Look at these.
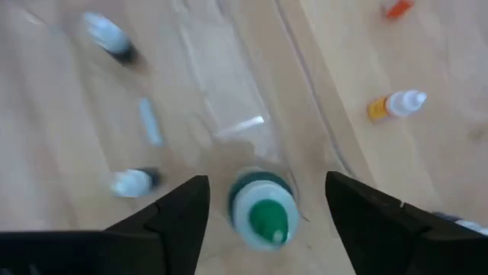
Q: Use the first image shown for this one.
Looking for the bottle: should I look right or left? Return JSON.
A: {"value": "right"}
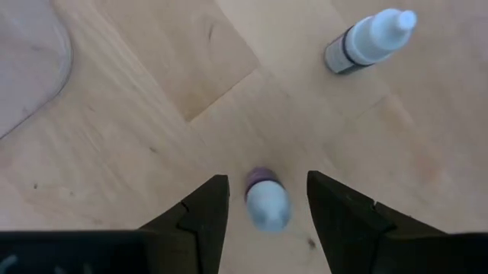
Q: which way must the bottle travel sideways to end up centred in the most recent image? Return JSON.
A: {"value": "left"}
